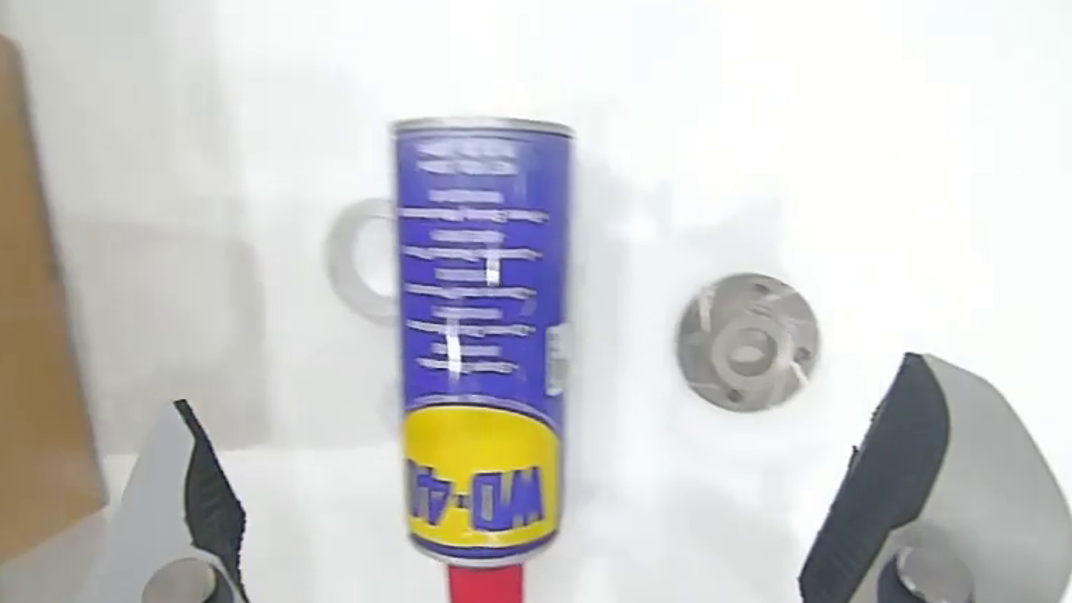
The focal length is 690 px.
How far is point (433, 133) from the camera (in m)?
0.224
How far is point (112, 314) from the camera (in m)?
0.327
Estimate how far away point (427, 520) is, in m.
0.256
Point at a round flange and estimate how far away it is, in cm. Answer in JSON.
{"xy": [746, 341], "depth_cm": 26.7}
